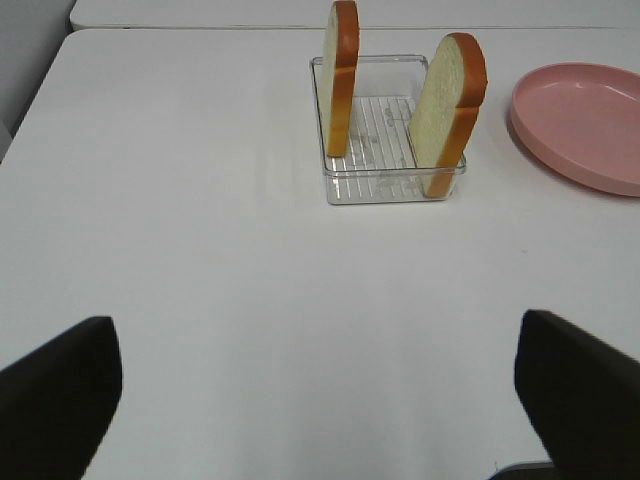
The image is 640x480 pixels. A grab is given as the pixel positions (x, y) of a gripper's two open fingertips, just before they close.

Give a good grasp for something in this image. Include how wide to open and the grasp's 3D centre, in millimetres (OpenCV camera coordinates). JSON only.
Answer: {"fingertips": [[420, 70], [504, 92]], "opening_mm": 75, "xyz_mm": [126, -120, 435]}

